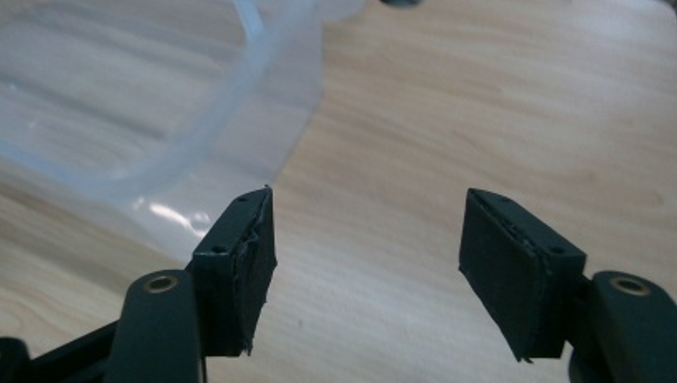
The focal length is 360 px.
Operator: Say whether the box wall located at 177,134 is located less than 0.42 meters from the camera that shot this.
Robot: Yes
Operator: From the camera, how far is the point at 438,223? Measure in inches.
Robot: 8.9 inches or so.
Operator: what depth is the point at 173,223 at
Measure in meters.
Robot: 0.225 meters, roughly.
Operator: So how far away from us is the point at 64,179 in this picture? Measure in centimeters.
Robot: 24.0 centimeters.
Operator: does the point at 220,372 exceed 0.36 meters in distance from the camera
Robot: No
